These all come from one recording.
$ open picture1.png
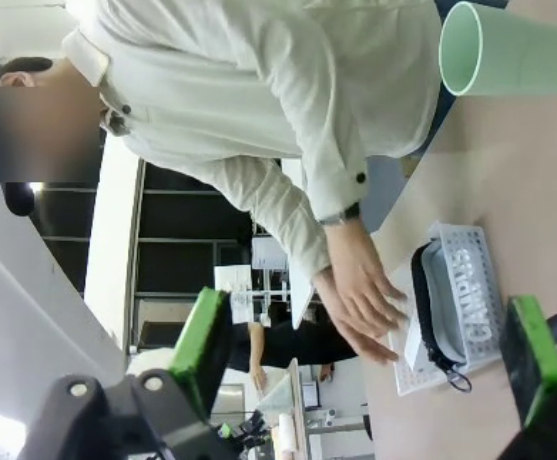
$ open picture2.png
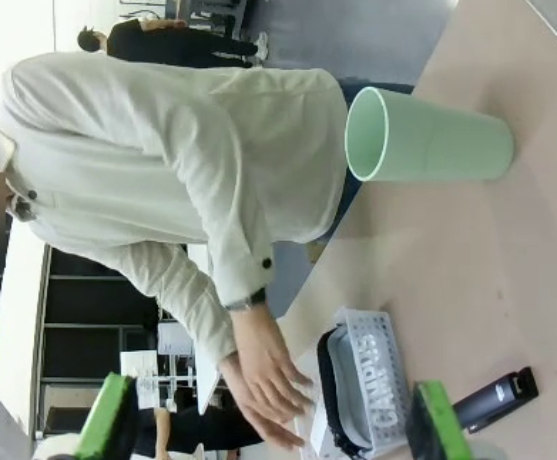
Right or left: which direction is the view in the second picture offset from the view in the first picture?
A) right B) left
A

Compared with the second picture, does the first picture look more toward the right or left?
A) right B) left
B

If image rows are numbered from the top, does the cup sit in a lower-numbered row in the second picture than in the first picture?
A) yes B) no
B

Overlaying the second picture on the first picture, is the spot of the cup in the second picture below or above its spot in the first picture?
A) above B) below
B

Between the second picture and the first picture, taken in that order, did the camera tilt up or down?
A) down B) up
A

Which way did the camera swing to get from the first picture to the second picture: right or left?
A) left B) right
B

